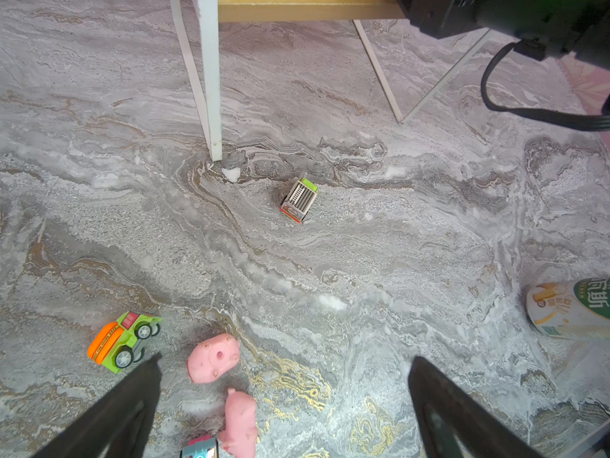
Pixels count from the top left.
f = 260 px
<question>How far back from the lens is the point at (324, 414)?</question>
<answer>I'd say 25.9 cm.</answer>
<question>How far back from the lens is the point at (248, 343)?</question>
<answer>I'd say 25.3 cm.</answer>
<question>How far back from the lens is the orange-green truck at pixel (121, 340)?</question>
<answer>I'd say 19.9 cm.</answer>
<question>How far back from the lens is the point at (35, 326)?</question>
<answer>I'd say 20.3 cm.</answer>
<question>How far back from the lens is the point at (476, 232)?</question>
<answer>I'd say 38.7 cm.</answer>
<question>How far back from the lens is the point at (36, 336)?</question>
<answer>I'd say 20.1 cm.</answer>
